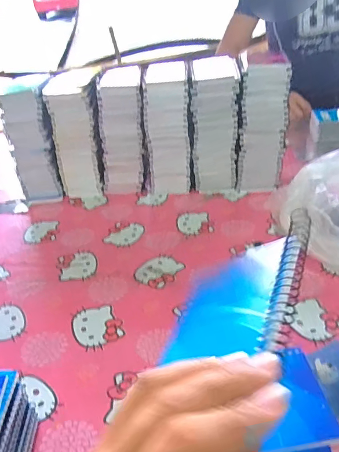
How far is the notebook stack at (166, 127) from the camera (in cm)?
85.6
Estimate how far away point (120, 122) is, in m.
0.836
